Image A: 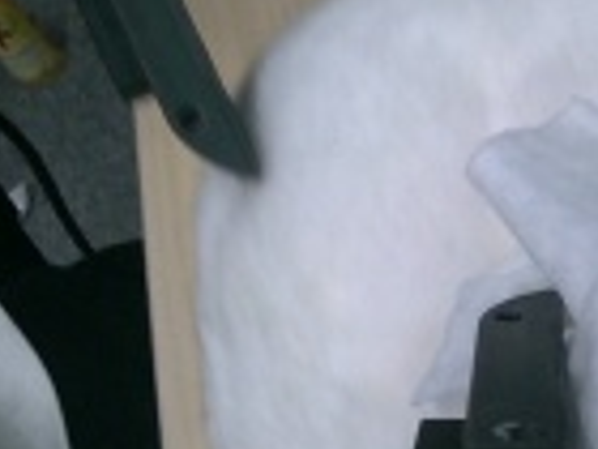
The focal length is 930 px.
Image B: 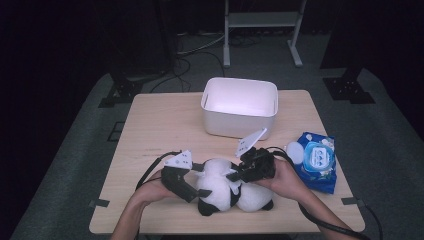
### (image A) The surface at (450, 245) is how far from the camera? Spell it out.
eleven centimetres

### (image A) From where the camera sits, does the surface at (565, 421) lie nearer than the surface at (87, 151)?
yep

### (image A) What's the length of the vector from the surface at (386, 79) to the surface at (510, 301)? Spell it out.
five centimetres

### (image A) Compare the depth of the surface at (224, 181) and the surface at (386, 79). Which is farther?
the surface at (224, 181)

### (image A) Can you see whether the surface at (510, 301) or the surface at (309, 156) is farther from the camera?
the surface at (309, 156)

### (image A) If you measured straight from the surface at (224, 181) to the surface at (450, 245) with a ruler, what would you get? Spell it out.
five centimetres

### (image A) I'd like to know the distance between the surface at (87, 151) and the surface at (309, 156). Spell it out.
one hundred twelve centimetres

